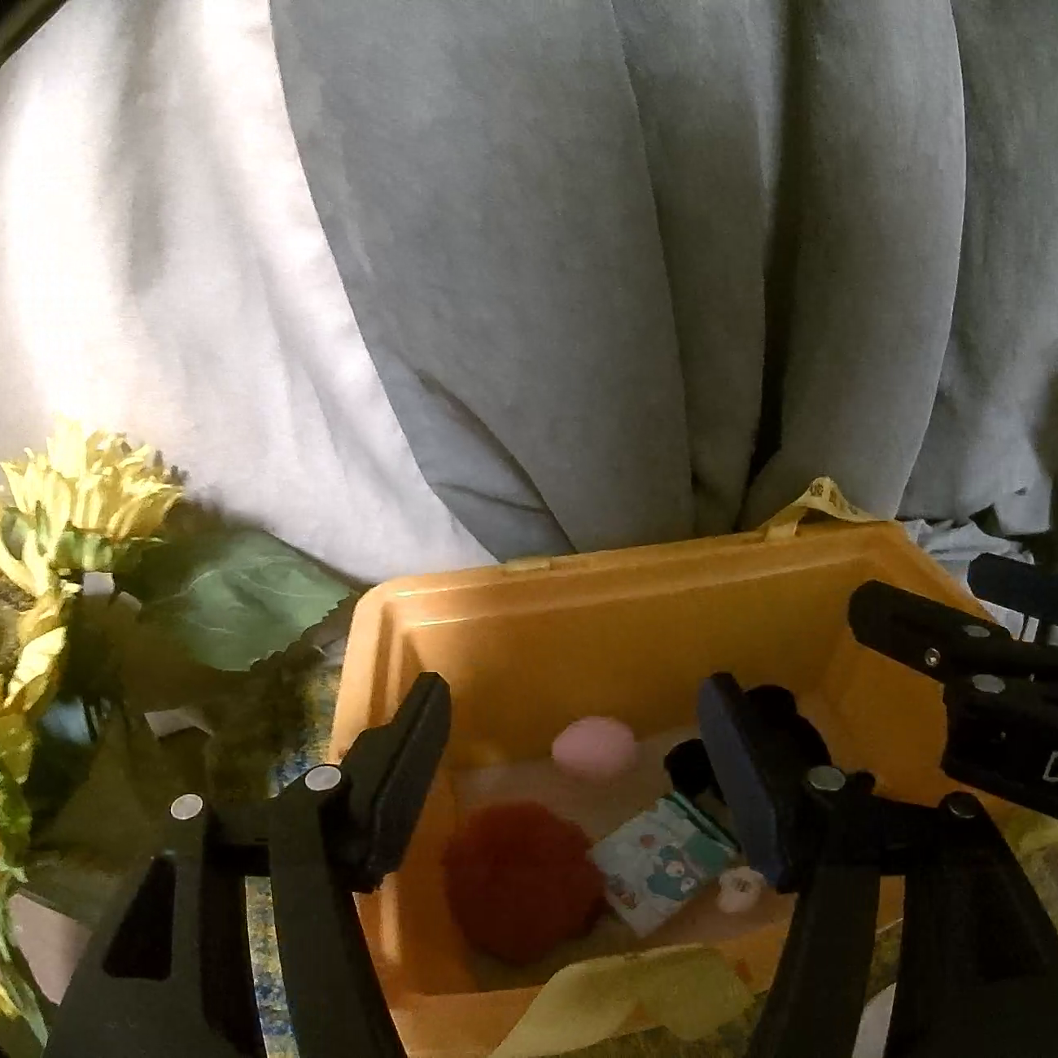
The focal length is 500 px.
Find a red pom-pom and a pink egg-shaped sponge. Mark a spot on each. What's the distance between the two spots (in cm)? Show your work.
Red pom-pom: at (524, 880), depth ≈ 18.5 cm
Pink egg-shaped sponge: at (593, 745), depth ≈ 25.3 cm
Offset in the image plane ≈ 5.1 cm
Depth offset = 25.3 − 18.5 = 6.8 cm
Distance = √(offset in the image plane² + depth offset²) = √(5.1² + 6.8²) = 8.5 cm
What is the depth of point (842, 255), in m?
0.178
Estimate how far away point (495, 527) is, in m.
0.321
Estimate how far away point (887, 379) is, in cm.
21.0
